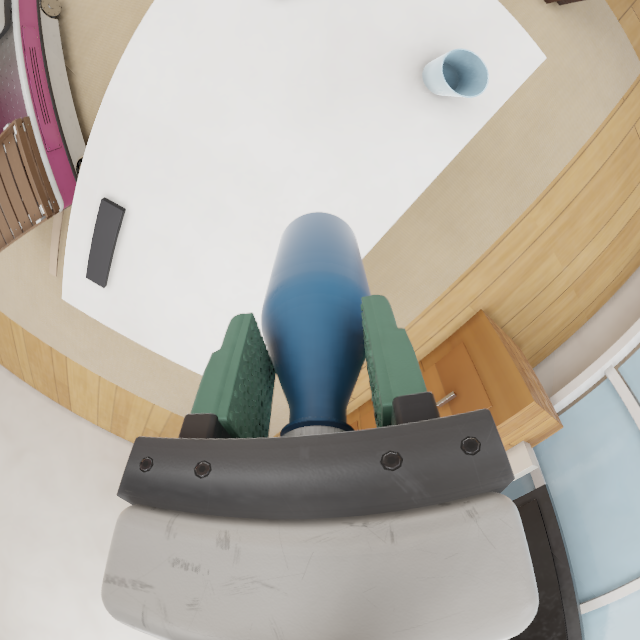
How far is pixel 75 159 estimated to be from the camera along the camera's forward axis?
2.065ft

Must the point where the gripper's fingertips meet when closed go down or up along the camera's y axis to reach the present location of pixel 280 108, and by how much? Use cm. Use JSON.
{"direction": "up", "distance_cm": 31.5}

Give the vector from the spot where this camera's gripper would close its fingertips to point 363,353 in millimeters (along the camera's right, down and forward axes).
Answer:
(22, 7, 0)

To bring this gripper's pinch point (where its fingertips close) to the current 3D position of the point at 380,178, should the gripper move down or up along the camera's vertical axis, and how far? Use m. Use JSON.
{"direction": "up", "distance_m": 0.229}

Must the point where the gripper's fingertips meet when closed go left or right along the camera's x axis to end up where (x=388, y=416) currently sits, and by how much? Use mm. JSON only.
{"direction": "right", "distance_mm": 22}

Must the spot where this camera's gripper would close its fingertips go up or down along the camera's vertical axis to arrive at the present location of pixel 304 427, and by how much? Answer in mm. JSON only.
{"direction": "down", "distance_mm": 27}

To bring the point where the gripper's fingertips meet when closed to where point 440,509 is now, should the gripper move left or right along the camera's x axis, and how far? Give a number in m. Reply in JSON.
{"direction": "right", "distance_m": 0.026}

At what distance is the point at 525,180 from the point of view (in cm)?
80.4

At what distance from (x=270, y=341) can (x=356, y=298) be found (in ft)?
0.14

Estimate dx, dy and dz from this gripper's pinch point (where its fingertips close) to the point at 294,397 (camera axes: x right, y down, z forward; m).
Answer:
(-0.007, 0.021, -0.021)

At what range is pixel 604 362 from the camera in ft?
2.97

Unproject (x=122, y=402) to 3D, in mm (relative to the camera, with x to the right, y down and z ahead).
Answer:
(-1300, 543, 1630)

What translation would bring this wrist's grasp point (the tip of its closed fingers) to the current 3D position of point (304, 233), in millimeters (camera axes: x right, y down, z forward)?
(-7, -61, 47)

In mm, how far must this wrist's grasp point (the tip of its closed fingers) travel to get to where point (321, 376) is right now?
24

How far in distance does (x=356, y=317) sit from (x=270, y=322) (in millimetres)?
39

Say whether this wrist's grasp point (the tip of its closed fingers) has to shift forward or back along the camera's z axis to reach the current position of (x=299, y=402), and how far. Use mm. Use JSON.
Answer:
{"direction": "back", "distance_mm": 24}

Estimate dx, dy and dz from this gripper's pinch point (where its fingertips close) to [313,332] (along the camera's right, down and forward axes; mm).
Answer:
(0, -3, -11)

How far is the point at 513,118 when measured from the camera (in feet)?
2.21

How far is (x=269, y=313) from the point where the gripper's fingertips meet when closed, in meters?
0.03

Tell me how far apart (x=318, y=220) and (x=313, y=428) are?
0.14 meters
